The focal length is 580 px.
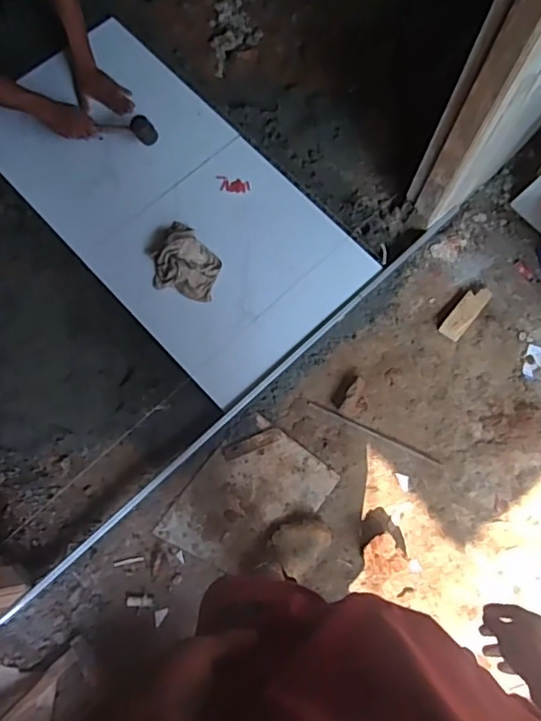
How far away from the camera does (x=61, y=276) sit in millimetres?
1529

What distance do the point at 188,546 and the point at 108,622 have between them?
0.240 meters

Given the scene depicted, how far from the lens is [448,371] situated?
1544 millimetres

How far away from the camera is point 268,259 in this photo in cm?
157.2

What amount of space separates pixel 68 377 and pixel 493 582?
1.156m

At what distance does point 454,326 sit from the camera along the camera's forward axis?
156.3 cm

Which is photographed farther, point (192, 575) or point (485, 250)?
point (485, 250)

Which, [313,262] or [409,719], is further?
[313,262]

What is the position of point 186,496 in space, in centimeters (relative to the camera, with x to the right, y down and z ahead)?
(-20.9, 33.6, 143.1)

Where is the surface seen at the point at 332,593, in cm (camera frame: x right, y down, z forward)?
(14.8, 55.3, 137.5)

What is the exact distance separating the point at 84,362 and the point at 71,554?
18.69 inches

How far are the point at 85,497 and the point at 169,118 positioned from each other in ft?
3.483

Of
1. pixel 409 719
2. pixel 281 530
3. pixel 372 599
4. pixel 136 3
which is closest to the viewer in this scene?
pixel 409 719

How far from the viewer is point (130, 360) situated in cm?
149.0

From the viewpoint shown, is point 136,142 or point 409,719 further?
point 136,142

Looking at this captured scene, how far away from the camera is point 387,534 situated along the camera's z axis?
136.7cm

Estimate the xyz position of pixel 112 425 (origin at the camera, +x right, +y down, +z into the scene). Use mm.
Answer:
(-405, 166, 1481)

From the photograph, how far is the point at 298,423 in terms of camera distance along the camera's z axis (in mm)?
1497

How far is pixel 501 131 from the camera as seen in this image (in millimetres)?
1305

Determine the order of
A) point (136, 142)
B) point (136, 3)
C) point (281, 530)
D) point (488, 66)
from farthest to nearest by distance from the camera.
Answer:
point (136, 3)
point (136, 142)
point (281, 530)
point (488, 66)

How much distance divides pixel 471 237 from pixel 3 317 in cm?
129.6

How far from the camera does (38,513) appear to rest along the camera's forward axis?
1.399 m

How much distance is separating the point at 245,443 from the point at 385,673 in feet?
3.475
